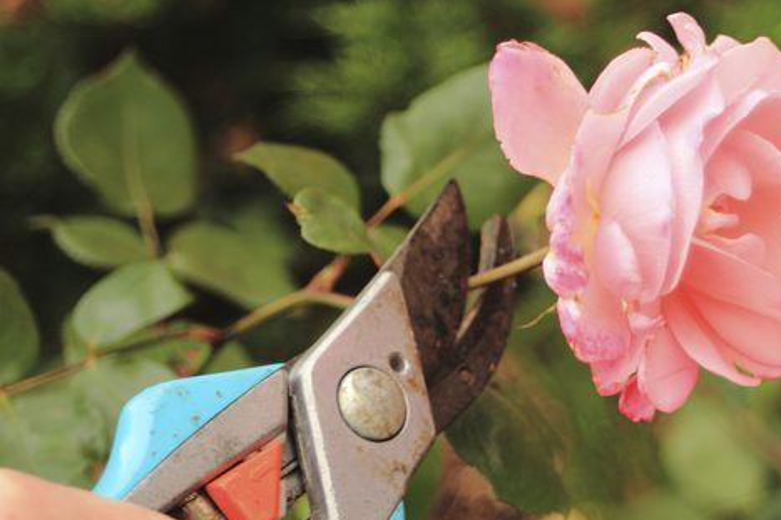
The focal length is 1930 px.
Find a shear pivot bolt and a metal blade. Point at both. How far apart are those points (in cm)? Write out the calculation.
Shear pivot bolt: at (372, 403), depth ≈ 45.9 cm
Metal blade: at (435, 278), depth ≈ 47.7 cm
Difference across the image ≈ 3.3 cm
Depth difference = 47.7 − 45.9 = 1.8 cm
Total distance = √(difference across the image² + depth difference²) = √(3.3² + 1.8²) = 3.8 cm
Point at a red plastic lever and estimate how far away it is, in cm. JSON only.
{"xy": [251, 492], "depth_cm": 43.7}
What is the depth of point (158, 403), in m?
0.430
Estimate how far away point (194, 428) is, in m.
0.434
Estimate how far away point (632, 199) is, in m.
0.432
